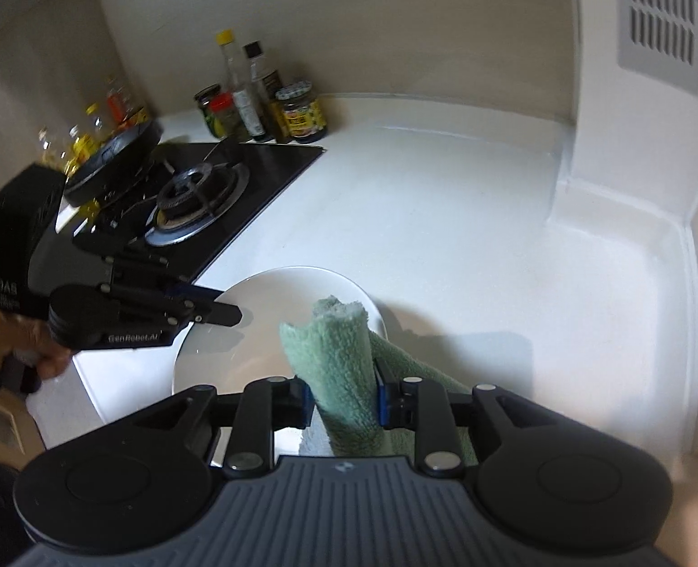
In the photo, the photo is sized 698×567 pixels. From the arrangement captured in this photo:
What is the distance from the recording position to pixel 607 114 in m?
0.201

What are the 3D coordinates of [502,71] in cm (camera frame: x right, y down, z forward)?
(20.4, -28.1, 34.6)

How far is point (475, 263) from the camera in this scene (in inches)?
12.22

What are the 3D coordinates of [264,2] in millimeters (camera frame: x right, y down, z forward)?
(-145, -496, 423)

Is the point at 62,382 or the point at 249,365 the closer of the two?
the point at 249,365

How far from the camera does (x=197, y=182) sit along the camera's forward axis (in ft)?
1.626

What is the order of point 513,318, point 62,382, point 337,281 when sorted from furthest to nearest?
point 62,382
point 513,318
point 337,281

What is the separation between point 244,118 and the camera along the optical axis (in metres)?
0.572

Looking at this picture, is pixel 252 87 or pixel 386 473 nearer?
pixel 386 473

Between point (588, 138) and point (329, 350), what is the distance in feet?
1.000

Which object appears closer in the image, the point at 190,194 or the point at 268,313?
the point at 268,313

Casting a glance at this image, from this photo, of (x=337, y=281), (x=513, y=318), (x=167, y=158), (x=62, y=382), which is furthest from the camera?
(x=167, y=158)

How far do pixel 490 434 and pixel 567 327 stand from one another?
0.774 ft

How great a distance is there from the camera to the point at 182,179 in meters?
0.494

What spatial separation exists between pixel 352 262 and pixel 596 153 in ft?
0.908

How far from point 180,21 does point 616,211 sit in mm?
901

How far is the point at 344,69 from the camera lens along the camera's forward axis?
0.480m

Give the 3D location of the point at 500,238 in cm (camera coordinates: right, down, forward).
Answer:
(15.6, -4.6, 32.1)

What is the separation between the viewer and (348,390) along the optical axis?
0.332 ft

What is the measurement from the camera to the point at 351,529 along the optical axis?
0.042m

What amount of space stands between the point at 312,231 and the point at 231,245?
114 millimetres

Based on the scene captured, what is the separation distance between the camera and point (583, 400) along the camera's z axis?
0.203m

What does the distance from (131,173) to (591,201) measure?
882mm
